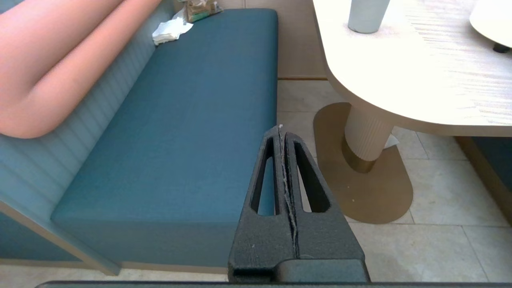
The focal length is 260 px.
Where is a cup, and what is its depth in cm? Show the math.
Location: (367, 16)
Endpoints: (349, 16), (383, 16)
Size in pixels = 383 - 349 = 34 px
Physical size ~ 6.0 cm
Depth = focal length * physical size / size in pixels = 260 * 6.0 / 34 = 45.9 cm
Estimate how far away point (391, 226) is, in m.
1.020
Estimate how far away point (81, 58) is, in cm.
59.2
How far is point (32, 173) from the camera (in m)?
0.515
